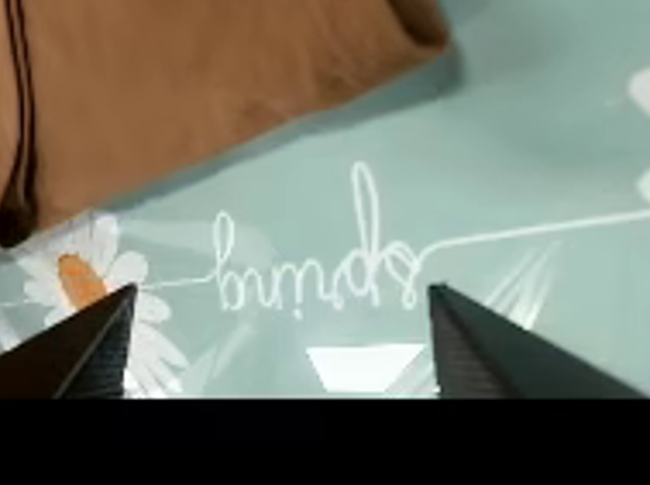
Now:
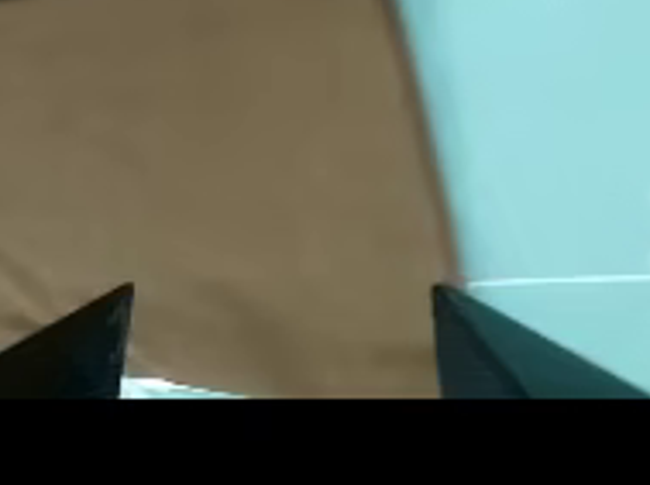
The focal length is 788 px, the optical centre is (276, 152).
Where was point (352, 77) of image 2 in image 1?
[269, 3]
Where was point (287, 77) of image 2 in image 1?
[209, 14]
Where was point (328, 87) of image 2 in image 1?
[249, 19]
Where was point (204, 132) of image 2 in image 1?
[152, 91]
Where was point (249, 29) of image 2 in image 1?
out of view
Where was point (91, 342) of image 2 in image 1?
on the gripper
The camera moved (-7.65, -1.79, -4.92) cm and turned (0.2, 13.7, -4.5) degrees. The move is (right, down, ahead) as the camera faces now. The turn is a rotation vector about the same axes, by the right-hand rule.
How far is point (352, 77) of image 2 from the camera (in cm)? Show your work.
Match in image 1: (269, 3)
Lens distortion: small
With the camera's turn undone = (269, 3) rotated by (-0.2, -13.7, 4.5) degrees = (89, -6)
Disparity in x = 89 − 352 = -263 px
Pixels from centre = 89 − 276 = -187 px
Depth = (focal length × move right − pixels from centre × move ahead) ÷ disparity = (788 × (-7.65) − (-187) × (-4.92)) ÷ (-263) = (-6028.2 − 920.04) ÷ (-263) = -6948.24 ÷ (-263) = 26.4 cm
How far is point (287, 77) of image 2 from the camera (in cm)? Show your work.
Match in image 1: (209, 14)
Lens distortion: small
With the camera's turn undone = (209, 14) rotated by (-0.2, -13.7, 4.5) degrees = (24, -3)
Disparity in x = 24 − 287 = -263 px
Pixels from centre = 24 − 276 = -252 px
Depth = (focal length × move right − pixels from centre × move ahead) ÷ disparity = (788 × (-7.65) − (-252) × (-4.92)) ÷ (-263) = (-6028.2 − 1239.84) ÷ (-263) = -7268.04 ÷ (-263) = 27.6 cm
